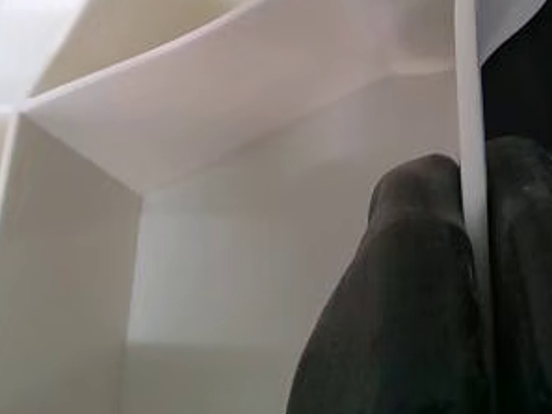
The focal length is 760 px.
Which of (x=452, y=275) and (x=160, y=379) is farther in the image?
(x=160, y=379)

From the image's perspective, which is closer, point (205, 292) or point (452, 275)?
point (452, 275)

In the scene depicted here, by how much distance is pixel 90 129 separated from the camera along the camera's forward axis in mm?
141

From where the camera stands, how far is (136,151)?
0.489 feet

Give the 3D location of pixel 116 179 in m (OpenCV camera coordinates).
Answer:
(-0.031, -0.006, 0.156)

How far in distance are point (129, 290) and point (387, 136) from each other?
5.8cm

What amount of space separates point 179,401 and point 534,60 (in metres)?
0.092

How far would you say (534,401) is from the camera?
0.059 metres

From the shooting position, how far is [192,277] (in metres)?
0.154

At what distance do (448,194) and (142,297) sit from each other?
9.1 cm

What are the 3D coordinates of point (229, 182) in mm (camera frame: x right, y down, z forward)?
(-9, -5, 156)

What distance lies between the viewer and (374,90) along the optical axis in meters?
0.149

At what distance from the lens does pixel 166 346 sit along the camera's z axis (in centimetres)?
15.1

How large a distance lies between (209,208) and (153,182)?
13mm

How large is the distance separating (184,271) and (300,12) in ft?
0.192

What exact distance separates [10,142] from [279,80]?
0.152 ft

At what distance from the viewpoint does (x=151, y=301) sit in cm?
15.5

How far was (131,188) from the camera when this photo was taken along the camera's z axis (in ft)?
0.524

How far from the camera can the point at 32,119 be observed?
0.453 feet

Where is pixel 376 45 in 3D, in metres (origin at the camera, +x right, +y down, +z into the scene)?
(0.018, -0.030, 0.138)
